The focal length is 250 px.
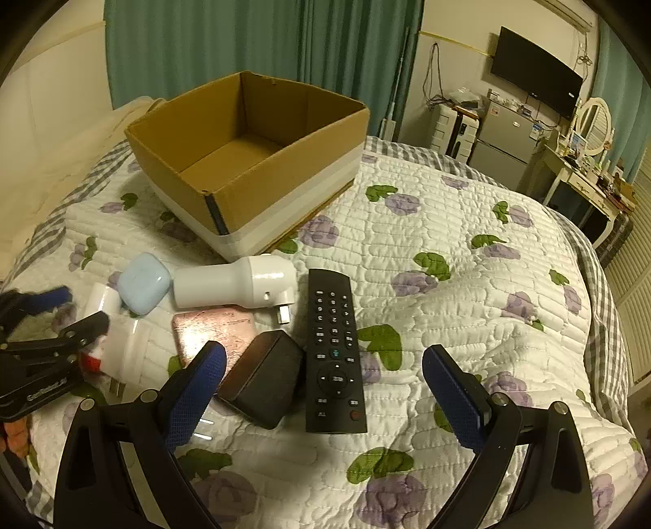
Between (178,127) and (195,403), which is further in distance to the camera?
(178,127)

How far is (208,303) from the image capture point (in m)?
0.18

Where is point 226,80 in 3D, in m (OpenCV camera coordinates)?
(-0.133, -0.262, 0.247)

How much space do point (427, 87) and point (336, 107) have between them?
179.3 cm

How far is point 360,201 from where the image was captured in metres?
0.29

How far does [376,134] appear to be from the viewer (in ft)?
6.02

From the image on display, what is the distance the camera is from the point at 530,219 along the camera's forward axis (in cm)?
27.5

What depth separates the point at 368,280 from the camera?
0.806ft

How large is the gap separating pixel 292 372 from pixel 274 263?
83 mm

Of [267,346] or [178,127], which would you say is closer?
[267,346]

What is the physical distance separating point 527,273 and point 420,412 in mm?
175

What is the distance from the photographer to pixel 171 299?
181 millimetres

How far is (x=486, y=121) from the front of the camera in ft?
3.48

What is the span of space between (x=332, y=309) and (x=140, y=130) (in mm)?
303

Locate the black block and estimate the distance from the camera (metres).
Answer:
[265, 379], 0.149 metres

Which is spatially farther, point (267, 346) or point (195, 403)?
point (267, 346)

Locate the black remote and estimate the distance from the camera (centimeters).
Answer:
[335,350], 17.4 centimeters

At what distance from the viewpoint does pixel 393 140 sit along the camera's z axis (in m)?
1.80

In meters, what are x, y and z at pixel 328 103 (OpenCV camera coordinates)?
(0.003, -0.183, 0.226)
